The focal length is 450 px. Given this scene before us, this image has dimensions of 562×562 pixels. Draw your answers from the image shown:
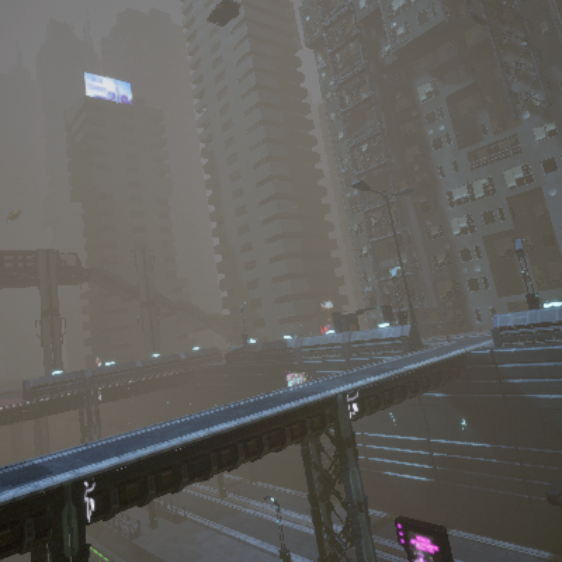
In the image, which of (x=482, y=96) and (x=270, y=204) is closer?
(x=482, y=96)

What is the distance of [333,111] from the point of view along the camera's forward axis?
5708 cm

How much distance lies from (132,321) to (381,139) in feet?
170

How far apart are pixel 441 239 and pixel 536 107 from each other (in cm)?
1468

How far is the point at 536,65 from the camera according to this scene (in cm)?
3853

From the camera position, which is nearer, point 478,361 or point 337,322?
point 478,361

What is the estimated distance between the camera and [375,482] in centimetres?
3905

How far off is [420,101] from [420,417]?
32767mm

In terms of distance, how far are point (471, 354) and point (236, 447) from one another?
65.6ft

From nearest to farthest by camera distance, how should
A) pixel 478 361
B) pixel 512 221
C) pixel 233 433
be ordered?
pixel 233 433 → pixel 478 361 → pixel 512 221

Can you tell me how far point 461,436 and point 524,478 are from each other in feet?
13.6

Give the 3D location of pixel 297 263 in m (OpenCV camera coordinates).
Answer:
(2.13, -2.87, 66.02)

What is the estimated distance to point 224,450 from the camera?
61.2 feet

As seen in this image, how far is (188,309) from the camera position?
7298 centimetres

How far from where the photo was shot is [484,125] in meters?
45.8

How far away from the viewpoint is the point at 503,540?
3223cm

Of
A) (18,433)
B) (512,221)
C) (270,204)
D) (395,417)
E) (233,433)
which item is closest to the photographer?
(233,433)

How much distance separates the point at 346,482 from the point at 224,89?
67.1m

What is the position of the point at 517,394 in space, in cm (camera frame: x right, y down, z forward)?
(1483, 694, 3073)

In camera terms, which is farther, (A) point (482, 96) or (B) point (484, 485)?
(A) point (482, 96)

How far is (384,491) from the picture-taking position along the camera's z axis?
3854 cm

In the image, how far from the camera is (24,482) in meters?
14.0

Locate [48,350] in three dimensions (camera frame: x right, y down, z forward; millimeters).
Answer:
(-29631, 8630, 55893)
